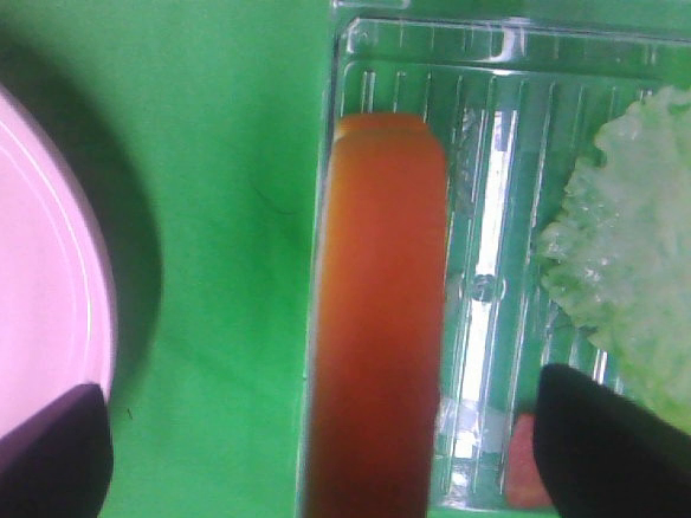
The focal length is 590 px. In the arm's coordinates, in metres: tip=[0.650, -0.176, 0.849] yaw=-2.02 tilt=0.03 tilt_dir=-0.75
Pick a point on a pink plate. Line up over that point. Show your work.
Pink plate: pixel (24, 325)
Spot straight below the gripper: (313, 416)
Gap right in the picture ≈ -0.100 m
Gap up in the picture ≈ -0.024 m (measured in the arm's xy plane; from this camera angle, the point appears above the landing spot)
Picture right, in the arm's axes = (cos(yaw), sin(yaw)) = (cos(-2.02), sin(-2.02)) = (-0.434, -0.901)
Picture up, in the arm's axes = (-sin(yaw), cos(yaw)) = (0.901, -0.434)
Move = gap right × picture right + gap up × picture up = -0.100 × (-0.434, -0.901) + (-0.024) × (0.901, -0.434) = (0.022, 0.101) m
Goal = tip + move = (0.650, -0.176) + (0.022, 0.101) = (0.672, -0.075) m
Distance to move = √(0.022² + 0.101²) = 0.103 m
Lined up to begin with (within 0.02 m)? 0.103 ≥ 0.02, so no
